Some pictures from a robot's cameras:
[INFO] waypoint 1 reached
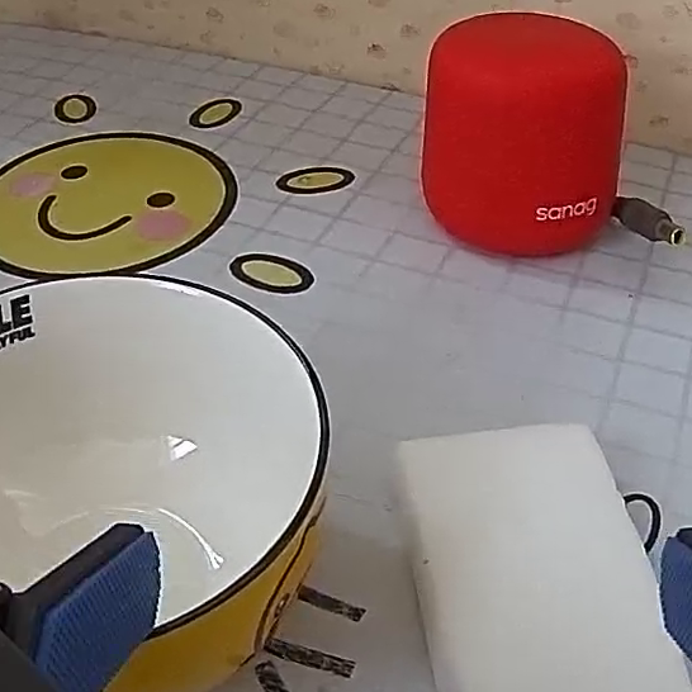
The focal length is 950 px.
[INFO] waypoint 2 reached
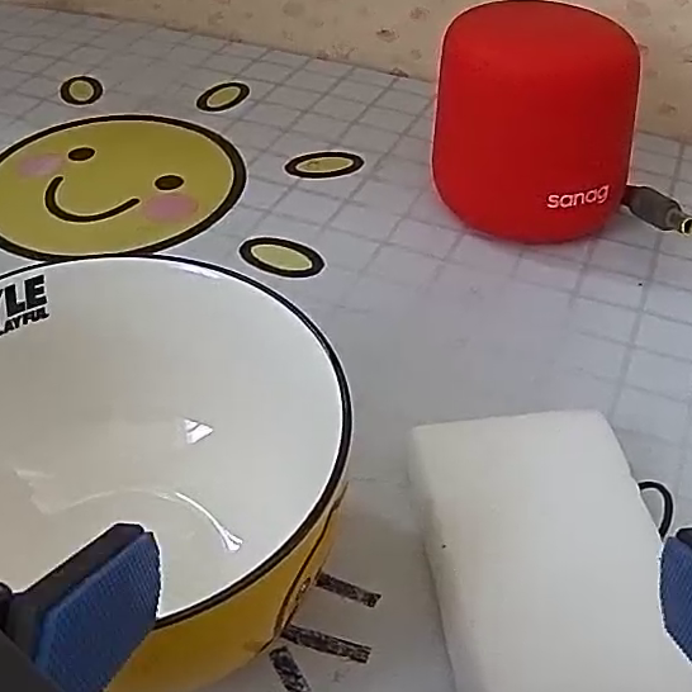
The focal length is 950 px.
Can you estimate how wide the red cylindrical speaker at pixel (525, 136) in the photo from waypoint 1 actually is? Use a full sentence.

The physical width of the red cylindrical speaker at pixel (525, 136) in the photo from waypoint 1 comes out to 7.5 cm.

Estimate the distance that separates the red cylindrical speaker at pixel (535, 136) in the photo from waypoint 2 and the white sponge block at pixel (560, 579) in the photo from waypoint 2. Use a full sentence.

A string stretched from the red cylindrical speaker at pixel (535, 136) in the photo from waypoint 2 to the white sponge block at pixel (560, 579) in the photo from waypoint 2 would measure 17.2 cm.

